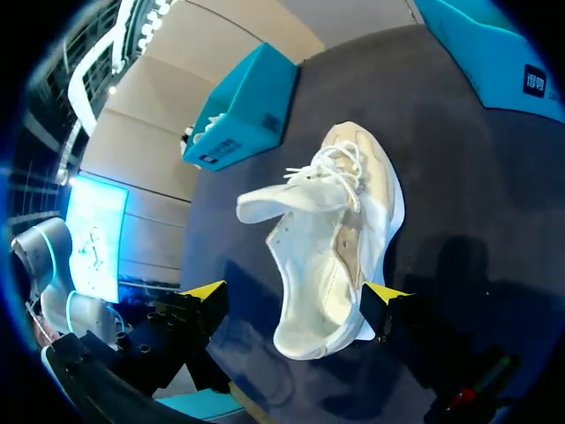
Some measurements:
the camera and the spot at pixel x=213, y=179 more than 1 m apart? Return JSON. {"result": false}
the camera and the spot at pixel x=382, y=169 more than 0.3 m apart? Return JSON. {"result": false}
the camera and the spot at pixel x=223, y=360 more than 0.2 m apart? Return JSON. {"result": true}
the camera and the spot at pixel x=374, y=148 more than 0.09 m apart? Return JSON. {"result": true}
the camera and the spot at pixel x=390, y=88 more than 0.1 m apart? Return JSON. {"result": true}
